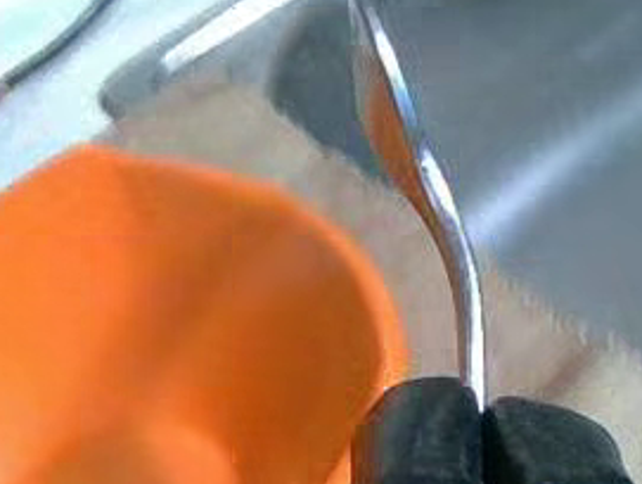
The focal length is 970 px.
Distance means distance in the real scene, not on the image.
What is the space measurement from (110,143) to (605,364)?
230 millimetres

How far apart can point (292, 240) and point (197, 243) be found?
0.130 feet

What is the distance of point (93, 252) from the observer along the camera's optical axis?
28.0 cm

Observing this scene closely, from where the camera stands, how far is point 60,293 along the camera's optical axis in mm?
283

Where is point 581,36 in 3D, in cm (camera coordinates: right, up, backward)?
(14.9, 11.5, -55.2)

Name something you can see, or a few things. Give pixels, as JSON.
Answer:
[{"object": "fork", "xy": [403, 124]}]

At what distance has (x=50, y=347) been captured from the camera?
0.283 meters

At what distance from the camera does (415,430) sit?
83 mm

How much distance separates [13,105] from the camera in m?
0.458

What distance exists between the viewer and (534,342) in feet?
0.806

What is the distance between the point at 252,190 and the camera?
0.246 m

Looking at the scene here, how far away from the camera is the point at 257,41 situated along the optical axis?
0.435m

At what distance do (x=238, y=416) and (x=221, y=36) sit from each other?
237 mm

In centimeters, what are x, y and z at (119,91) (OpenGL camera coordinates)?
(-8.6, 6.3, -43.4)
